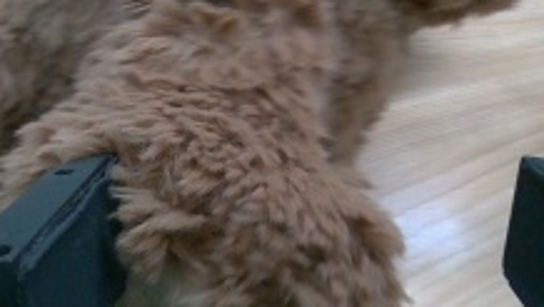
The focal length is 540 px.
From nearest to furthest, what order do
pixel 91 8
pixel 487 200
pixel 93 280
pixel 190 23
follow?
pixel 93 280
pixel 190 23
pixel 91 8
pixel 487 200

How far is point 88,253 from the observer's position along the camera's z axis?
84 mm

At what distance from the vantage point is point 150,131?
0.099 metres

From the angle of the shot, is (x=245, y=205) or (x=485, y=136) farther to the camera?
(x=485, y=136)

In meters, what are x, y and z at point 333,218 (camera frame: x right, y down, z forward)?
(0.011, 0.011, 0.092)

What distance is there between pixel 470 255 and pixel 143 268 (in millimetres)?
169

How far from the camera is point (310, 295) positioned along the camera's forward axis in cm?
8.6

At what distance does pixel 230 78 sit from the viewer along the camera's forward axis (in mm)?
109

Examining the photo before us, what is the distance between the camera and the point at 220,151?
96 millimetres

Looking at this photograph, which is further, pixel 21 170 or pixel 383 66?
pixel 383 66

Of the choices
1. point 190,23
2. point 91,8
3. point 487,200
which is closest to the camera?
point 190,23

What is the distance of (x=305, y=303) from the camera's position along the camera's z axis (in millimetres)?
86

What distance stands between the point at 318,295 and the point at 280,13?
0.076 metres

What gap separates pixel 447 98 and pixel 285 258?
229 mm

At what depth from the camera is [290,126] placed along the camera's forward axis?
10.5 cm

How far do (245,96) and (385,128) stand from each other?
0.557 ft

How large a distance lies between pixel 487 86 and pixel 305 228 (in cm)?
25.1

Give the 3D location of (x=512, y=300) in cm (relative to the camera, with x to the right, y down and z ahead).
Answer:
(9.7, 5.9, 21.2)

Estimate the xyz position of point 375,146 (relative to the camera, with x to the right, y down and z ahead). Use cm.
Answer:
(4.9, -0.3, 25.6)

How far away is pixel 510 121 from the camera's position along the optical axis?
289 mm

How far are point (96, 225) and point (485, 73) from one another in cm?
27.8

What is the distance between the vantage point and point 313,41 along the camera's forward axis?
0.453 feet
